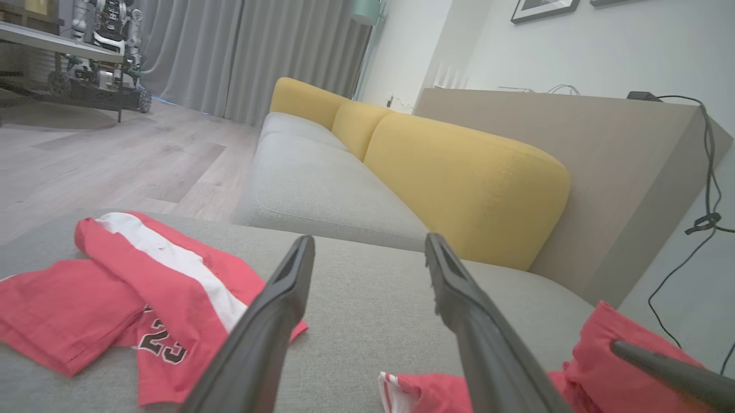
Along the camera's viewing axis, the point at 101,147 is 1.427 m out.
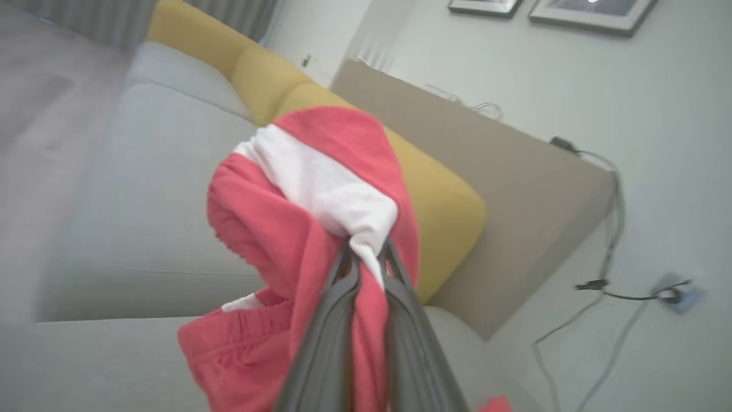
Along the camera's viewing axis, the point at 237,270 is 0.519 m out.
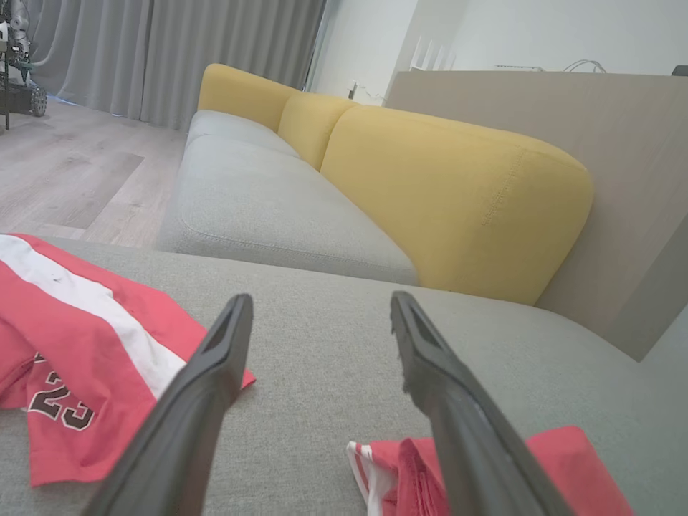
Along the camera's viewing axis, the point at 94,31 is 2.558 m out.
